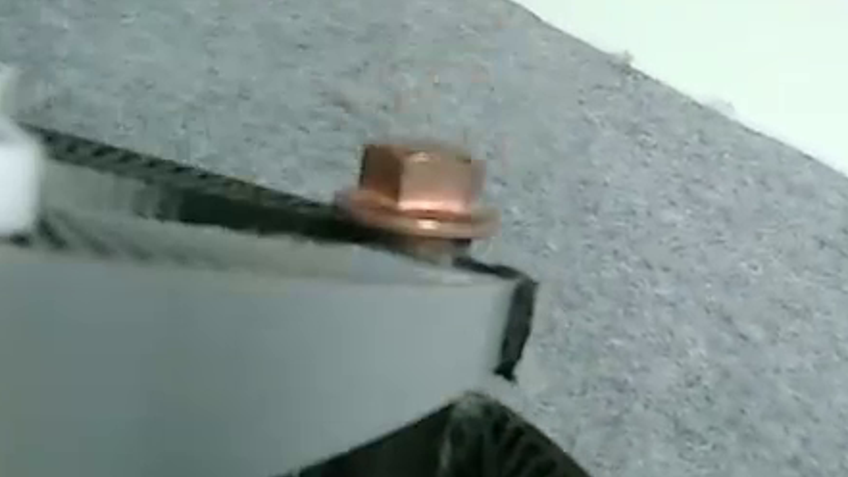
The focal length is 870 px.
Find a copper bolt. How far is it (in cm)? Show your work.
Position in the image: (416, 189)
Endpoints: (417, 143), (417, 237)
Apparent span = 237 - 143 = 94 px
Actual span: about 1.1 cm
Depth = focal length * actual span / apparent span = 870 * 1.1 / 94 = 10.2 cm
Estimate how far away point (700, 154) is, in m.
0.432
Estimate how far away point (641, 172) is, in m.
0.405
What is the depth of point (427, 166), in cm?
9.6
